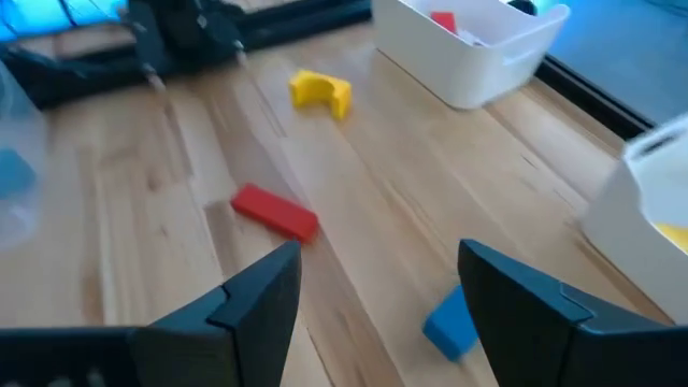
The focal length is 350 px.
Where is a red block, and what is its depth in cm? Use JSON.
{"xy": [281, 214], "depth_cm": 29.2}
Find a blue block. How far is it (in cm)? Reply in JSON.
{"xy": [449, 332], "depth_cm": 21.8}
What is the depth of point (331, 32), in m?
0.490
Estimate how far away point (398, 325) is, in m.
0.249
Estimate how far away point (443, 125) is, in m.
0.373
